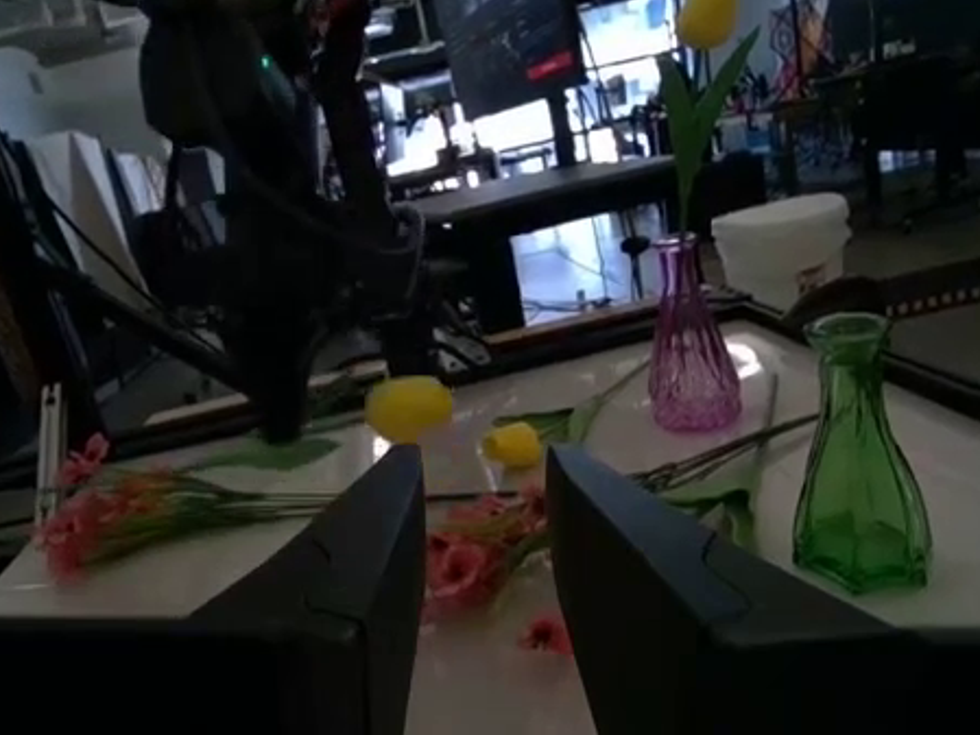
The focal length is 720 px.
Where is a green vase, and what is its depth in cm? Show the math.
Pixel: (861, 513)
Edge pixels: (863, 315), (863, 592)
Span in pixels = 592 - 315 = 277 px
True span ≈ 13.4 cm
Distance from the camera = focal length * true span / span in pixels = 720 * 13.4 / 277 = 34.8 cm
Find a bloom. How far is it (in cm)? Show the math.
Pixel: (511, 446)
Edge pixels: (483, 444), (540, 444)
Span in pixels = 540 - 483 = 57 px
True span ≈ 4.3 cm
Distance from the camera = focal length * true span / span in pixels = 720 * 4.3 / 57 = 54.3 cm
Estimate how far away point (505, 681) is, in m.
0.340
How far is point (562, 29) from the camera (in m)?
1.123
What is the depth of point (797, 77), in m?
4.506
